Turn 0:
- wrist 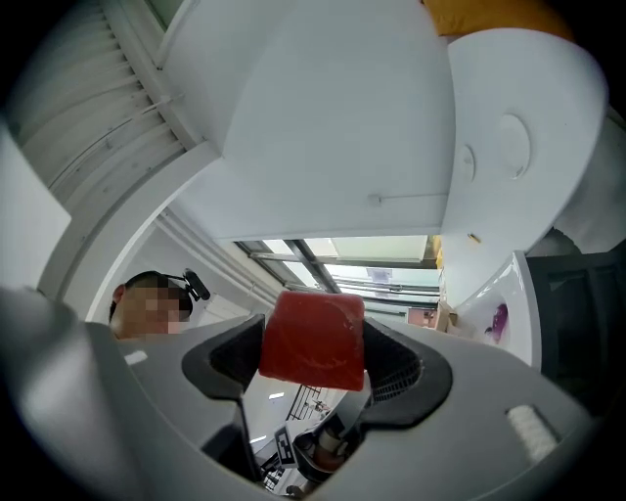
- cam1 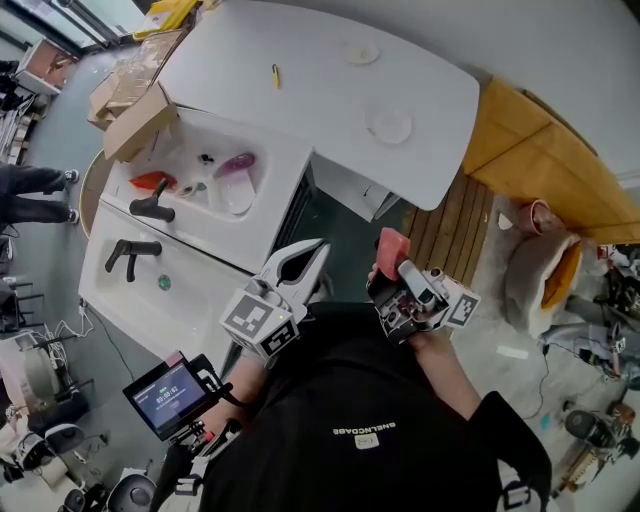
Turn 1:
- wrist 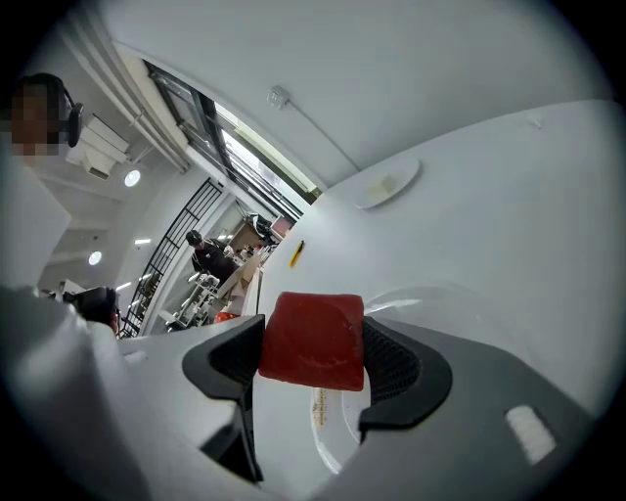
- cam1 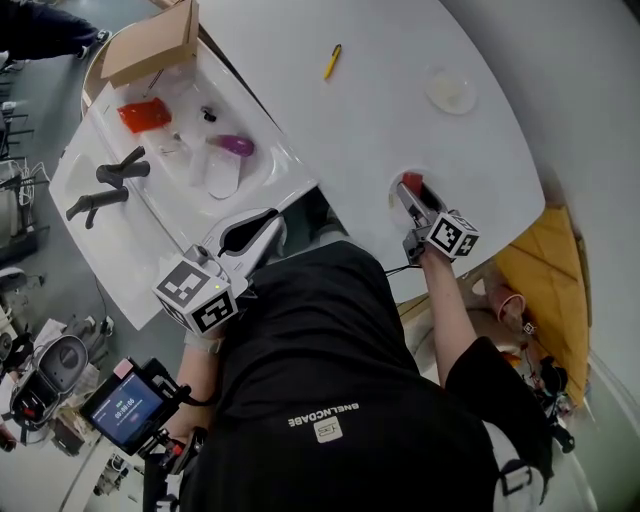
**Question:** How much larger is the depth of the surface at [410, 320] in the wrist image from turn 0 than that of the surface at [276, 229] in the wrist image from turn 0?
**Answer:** The surface at [410, 320] in the wrist image from turn 0 sits 45.8 in further back.

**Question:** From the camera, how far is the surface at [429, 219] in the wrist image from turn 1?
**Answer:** Close to 5.7 in.

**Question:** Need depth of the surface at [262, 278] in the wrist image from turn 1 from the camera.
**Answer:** Depth: 24.7 in.

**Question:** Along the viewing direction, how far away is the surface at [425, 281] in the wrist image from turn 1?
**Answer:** About 4.3 in.

